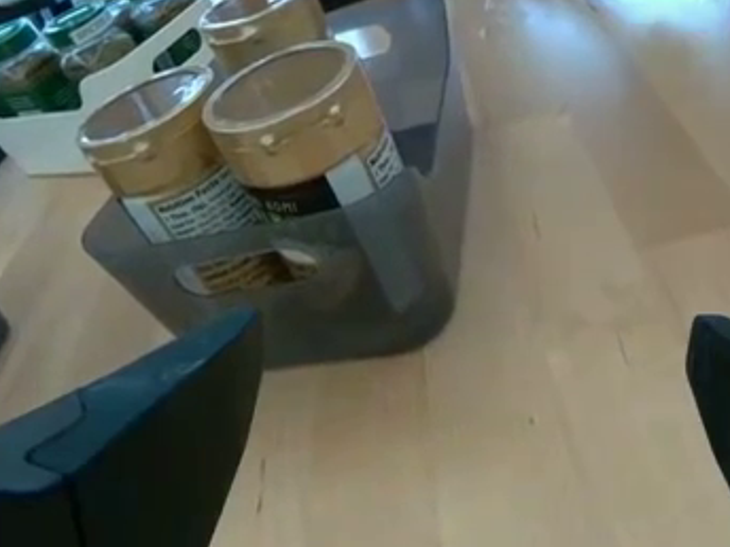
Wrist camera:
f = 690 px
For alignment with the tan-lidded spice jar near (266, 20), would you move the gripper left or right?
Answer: Left.
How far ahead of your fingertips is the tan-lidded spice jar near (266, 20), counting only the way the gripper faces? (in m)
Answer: 0.222 m.
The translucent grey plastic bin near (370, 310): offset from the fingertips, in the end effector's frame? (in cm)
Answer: 2.8 cm to the left, 6.5 cm down and 14.0 cm forward.
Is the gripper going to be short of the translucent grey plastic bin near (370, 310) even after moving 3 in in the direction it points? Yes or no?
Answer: Yes.
